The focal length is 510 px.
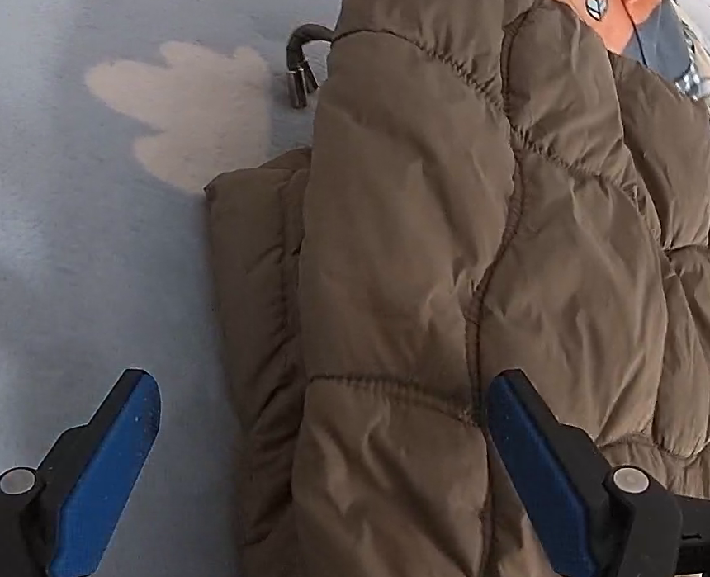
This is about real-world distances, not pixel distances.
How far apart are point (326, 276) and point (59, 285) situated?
80 millimetres

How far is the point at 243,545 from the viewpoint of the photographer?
144 millimetres

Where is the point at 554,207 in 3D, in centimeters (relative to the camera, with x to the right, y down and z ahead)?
(5.8, -2.2, 13.9)

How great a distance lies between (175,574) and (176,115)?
0.510 feet

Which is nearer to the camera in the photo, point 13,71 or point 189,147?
point 13,71

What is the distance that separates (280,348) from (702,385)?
180 millimetres

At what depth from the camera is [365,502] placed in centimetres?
10.6

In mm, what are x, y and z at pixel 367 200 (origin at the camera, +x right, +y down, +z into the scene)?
(3, -20, 114)

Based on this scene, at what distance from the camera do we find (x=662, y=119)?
197 mm

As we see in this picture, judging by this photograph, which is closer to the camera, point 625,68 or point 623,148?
point 623,148

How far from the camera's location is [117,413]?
9.1 cm

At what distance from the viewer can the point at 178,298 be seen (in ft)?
0.51

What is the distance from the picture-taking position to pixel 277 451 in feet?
0.45

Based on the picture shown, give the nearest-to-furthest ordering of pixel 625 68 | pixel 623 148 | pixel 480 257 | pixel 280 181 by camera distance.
pixel 480 257
pixel 280 181
pixel 623 148
pixel 625 68

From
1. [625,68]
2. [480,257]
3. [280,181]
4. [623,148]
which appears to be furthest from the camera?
[625,68]

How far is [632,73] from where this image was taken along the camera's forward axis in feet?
0.65

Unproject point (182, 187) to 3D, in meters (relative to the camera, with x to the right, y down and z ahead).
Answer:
(-0.059, -0.034, 0.164)

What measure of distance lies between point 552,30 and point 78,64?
6.67 inches

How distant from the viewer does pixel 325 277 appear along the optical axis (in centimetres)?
11.5

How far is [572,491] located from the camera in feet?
0.24

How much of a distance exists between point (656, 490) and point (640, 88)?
196 mm

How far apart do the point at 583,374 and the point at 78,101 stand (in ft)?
0.59

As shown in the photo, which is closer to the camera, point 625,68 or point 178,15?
point 178,15
